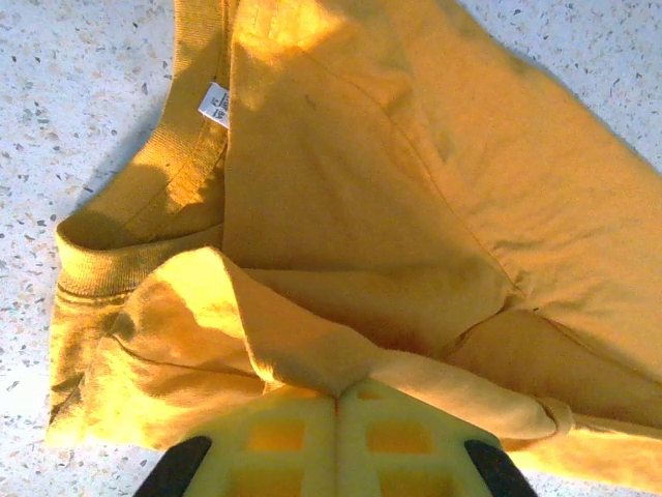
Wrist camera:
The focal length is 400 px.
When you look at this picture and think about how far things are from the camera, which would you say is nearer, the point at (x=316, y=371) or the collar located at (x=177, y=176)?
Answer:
point at (x=316, y=371)
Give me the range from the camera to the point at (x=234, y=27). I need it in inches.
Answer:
6.3
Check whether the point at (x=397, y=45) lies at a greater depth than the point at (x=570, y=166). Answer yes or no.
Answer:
No.
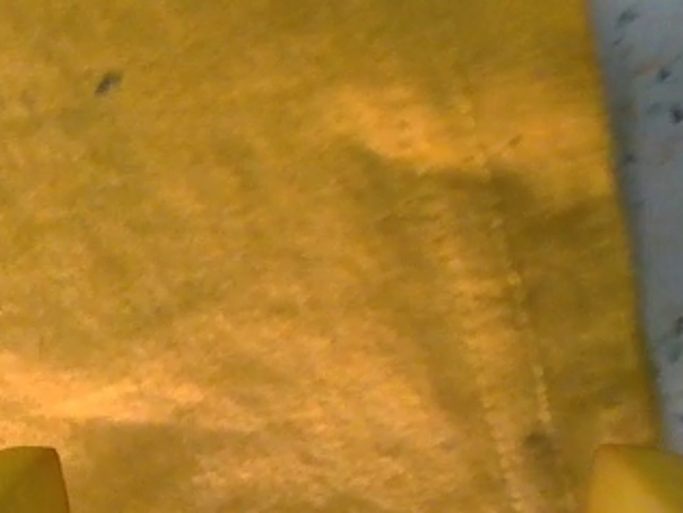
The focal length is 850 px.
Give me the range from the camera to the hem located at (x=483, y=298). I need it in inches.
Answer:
4.0
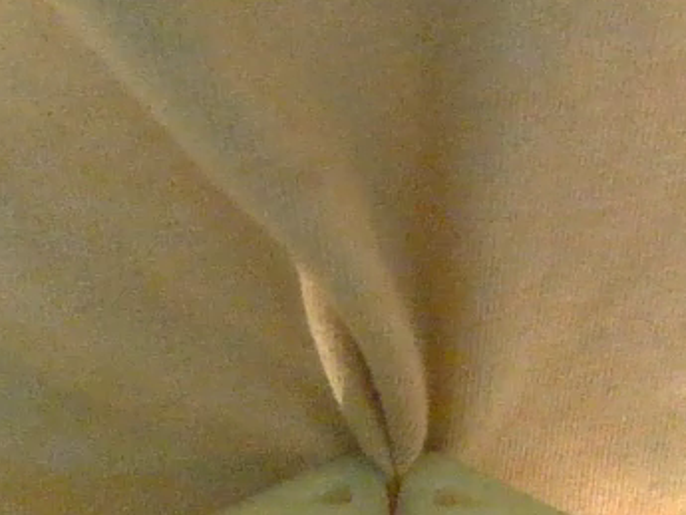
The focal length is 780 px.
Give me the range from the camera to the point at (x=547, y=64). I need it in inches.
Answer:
3.0
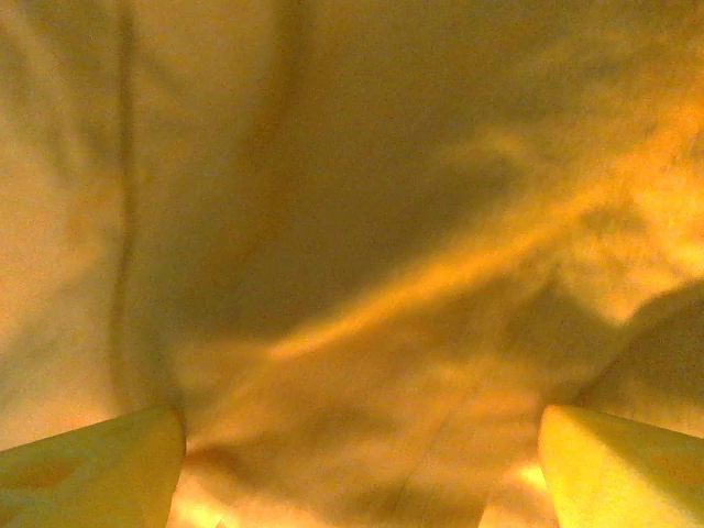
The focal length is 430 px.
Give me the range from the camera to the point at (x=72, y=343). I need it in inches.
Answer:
4.0
